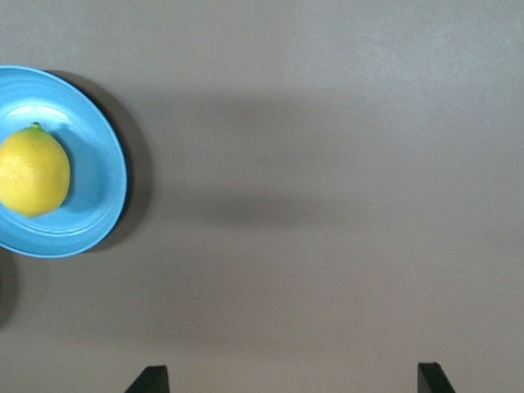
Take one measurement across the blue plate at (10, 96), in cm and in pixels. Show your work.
True size ≈ 19.3 cm
Edges: (48, 73), (48, 257)
Apparent size = 257 - 73 = 184 px
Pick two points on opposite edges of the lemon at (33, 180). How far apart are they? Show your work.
True size ≈ 7.8 cm
Edges: (11, 135), (49, 211)
Apparent size = √((49 - 11)² + (211 - 135)²) = 85 px
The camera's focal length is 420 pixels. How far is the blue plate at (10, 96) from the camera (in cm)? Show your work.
Depth = focal length × true size / apparent size = 420 × 19.3 / 184 = 44.1 cm
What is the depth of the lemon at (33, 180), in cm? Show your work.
Depth = focal length × true size / apparent size = 420 × 7.8 / 85 = 38.5 cm
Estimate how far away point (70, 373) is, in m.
0.530
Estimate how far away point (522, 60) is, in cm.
40.1
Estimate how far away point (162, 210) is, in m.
0.460
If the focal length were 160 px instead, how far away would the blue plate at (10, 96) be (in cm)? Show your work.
Depth = focal length × true size / apparent size = 160 × 19.3 / 184 = 16.8 cm
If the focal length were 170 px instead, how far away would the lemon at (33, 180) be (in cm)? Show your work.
Depth = focal length × true size / apparent size = 170 × 7.8 / 85 = 15.6 cm
